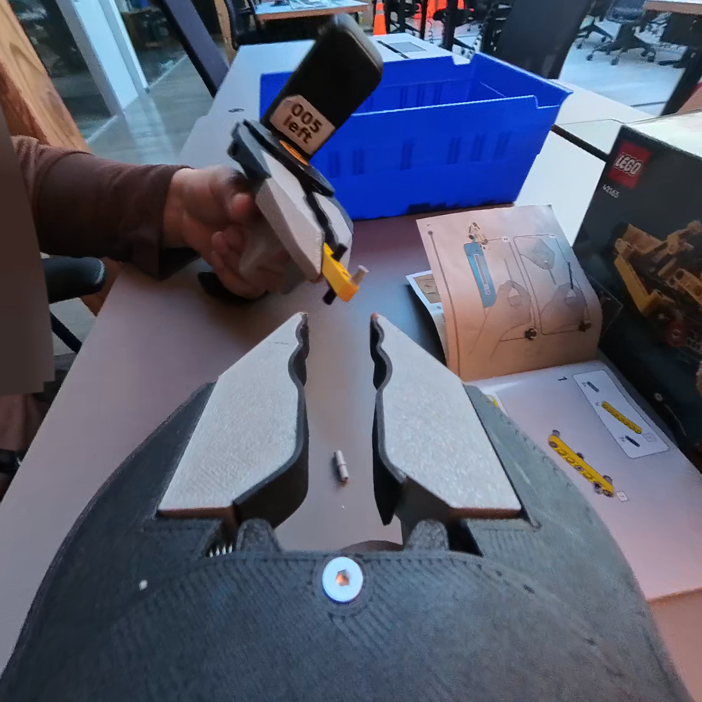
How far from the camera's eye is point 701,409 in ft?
0.571

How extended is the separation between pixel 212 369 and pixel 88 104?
17.081 ft

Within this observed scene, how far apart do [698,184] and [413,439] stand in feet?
0.620

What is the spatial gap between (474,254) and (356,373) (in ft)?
0.370

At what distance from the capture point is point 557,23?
3.430 feet

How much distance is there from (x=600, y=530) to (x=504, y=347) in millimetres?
167

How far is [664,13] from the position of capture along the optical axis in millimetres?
3706

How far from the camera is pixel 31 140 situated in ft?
0.997

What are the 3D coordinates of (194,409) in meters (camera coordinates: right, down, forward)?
(-0.040, 0.015, 0.084)

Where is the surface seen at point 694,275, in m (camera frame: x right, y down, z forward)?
(0.166, -0.037, 0.167)

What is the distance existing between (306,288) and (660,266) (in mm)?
233

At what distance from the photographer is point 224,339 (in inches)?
10.14

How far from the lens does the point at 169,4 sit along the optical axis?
816 millimetres

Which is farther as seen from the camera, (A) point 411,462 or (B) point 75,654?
(A) point 411,462

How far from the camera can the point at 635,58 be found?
387.9 centimetres

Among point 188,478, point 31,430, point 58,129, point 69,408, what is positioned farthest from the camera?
point 58,129

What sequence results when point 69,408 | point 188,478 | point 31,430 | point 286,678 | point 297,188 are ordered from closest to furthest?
point 286,678 → point 188,478 → point 297,188 → point 69,408 → point 31,430

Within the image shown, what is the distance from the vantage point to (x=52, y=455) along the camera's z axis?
0.199 meters

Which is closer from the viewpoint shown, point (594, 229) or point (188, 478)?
point (188, 478)

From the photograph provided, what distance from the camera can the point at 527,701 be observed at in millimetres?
40

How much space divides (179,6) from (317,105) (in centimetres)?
111.7

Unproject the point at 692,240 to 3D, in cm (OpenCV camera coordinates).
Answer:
(16.2, -5.3, 16.4)
